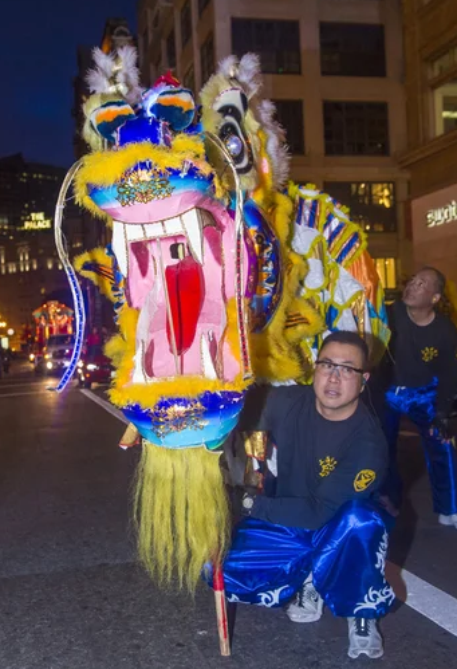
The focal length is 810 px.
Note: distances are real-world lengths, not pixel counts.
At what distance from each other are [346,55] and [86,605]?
27801 millimetres

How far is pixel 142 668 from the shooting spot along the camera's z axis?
3057 millimetres

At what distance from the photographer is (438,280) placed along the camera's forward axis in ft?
15.8

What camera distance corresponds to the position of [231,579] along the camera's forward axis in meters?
3.30

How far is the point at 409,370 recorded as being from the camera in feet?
15.9

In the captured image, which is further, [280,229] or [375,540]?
[280,229]

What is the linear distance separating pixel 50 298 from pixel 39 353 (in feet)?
29.6

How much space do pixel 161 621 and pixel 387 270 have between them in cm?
2656

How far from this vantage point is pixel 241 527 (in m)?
3.39

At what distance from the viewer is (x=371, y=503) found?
3.14 metres

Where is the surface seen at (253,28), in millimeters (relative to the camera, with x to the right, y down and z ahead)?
(875, -10488, 27533)

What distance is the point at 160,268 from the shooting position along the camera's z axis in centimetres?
298

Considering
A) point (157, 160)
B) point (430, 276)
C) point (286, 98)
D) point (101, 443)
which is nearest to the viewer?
point (157, 160)

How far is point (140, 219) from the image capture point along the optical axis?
284 centimetres

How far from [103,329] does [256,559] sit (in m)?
7.42

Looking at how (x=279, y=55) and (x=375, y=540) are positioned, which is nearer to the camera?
(x=375, y=540)

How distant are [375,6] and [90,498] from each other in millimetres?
27102

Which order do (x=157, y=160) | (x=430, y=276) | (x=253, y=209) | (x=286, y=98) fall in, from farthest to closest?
(x=286, y=98)
(x=430, y=276)
(x=253, y=209)
(x=157, y=160)

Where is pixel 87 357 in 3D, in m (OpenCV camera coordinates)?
(-3.20, 0.52, 18.37)

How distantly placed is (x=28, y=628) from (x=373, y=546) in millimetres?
1559

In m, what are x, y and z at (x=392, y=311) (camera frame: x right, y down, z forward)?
(1.02, -0.14, 5.05)

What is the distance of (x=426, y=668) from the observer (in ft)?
9.80
